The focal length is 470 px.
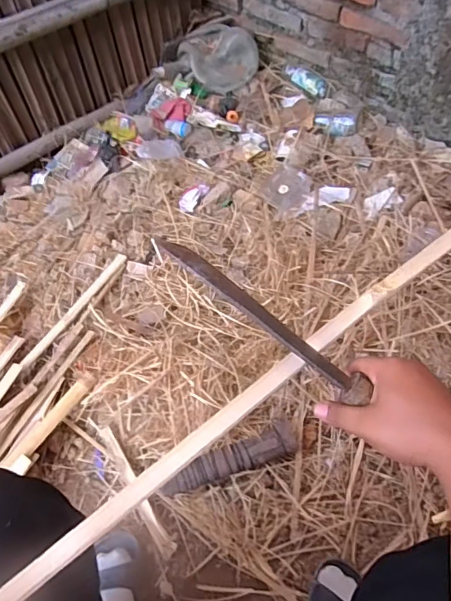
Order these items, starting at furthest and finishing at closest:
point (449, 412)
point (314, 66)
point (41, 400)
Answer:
point (314, 66) > point (41, 400) > point (449, 412)

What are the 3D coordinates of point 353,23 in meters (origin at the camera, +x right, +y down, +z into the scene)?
(0.334, -0.724, 1.236)

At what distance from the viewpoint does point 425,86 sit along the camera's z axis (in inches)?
46.71

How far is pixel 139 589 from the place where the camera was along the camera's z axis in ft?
2.368

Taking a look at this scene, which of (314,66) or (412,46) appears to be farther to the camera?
(314,66)

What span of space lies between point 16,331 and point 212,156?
0.670 meters

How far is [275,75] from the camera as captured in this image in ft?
4.728

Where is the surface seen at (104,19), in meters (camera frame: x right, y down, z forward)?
(-0.335, -0.783, 1.316)

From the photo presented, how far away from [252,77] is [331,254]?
733mm

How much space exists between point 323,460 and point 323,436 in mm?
41

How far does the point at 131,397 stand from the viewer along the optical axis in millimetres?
857

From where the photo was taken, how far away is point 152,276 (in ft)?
3.421

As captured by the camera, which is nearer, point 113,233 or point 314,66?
point 113,233

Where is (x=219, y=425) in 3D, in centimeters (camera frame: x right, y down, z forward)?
(-0.5, 11.1, 41.9)

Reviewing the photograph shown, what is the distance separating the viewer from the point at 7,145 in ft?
4.177

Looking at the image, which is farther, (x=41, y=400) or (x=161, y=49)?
(x=161, y=49)

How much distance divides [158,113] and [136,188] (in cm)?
29.5

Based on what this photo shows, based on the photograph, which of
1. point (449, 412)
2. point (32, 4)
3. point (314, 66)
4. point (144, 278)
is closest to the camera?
point (449, 412)

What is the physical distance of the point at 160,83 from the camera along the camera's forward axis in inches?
57.33

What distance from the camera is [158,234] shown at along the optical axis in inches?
43.96

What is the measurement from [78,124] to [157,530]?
1.119 meters

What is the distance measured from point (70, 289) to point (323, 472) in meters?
0.647

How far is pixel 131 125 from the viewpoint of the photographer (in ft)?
4.453
